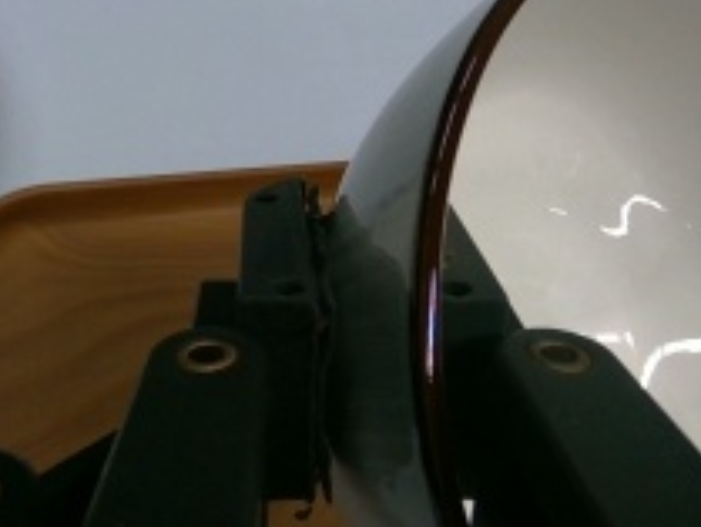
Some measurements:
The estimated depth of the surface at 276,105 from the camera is 272 millimeters.
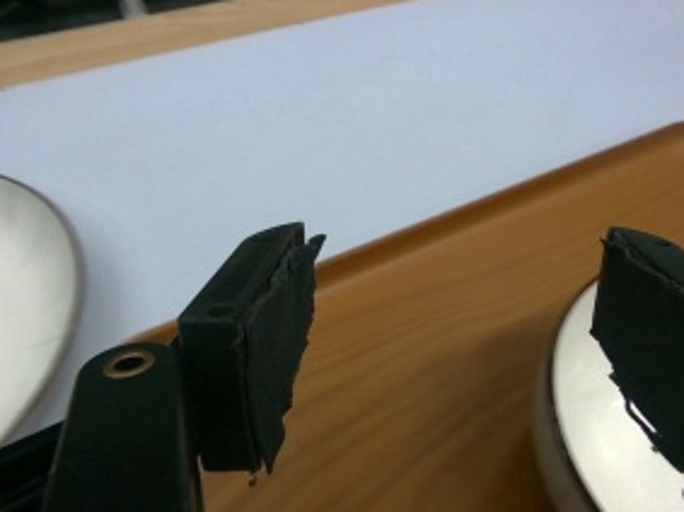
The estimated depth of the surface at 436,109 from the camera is 326 millimeters.
